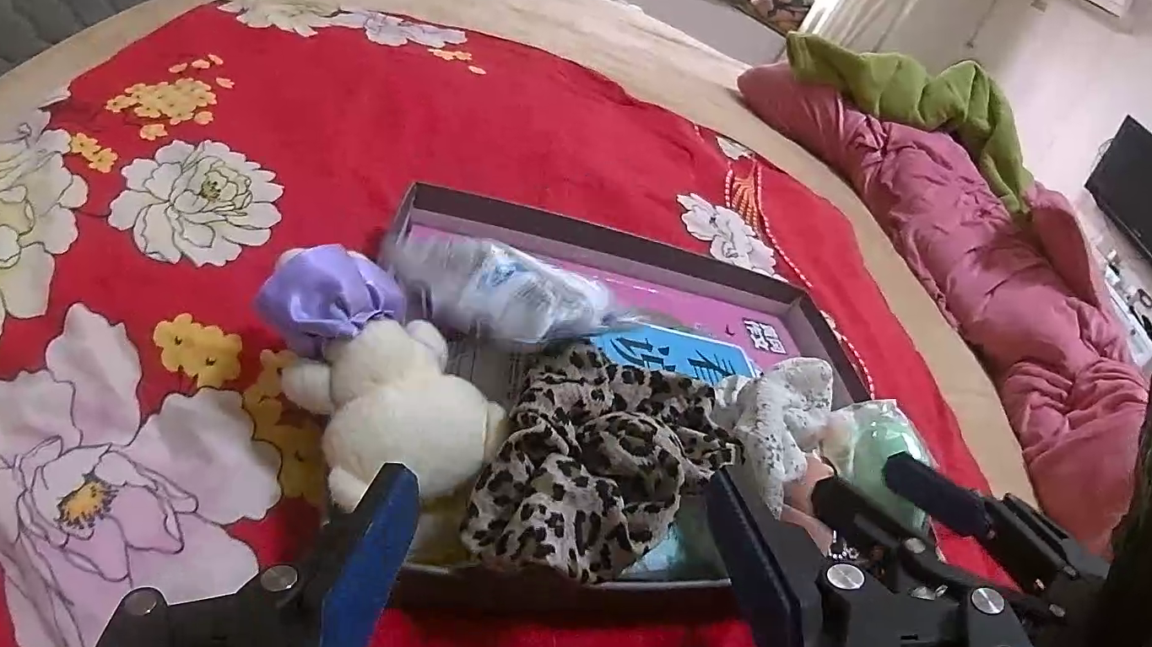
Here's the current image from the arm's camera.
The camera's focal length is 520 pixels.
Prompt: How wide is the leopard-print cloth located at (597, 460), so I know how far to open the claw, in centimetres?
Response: 5.3

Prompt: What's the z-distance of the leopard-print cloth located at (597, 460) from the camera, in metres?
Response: 0.153

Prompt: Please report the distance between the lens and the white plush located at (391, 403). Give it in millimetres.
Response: 150

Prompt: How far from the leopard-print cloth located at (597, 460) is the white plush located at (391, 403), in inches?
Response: 2.5

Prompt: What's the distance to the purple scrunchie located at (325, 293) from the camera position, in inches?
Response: 6.1

